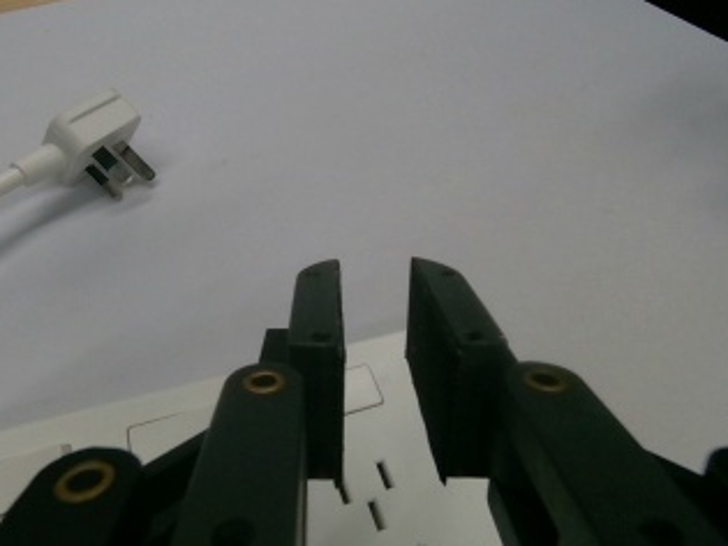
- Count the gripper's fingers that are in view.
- Two fingers
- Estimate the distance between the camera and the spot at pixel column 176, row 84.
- 26.6 cm
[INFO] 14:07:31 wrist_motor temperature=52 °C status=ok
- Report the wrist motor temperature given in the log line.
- The wrist motor temperature is 52 °C.
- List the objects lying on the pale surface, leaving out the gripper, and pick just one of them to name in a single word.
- Plug
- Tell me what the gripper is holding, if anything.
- The gripper isn't holding anything.
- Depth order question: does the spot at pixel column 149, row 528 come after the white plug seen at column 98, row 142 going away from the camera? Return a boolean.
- False
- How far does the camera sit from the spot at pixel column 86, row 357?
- 16.8 cm
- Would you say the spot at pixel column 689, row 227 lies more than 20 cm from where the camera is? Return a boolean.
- True
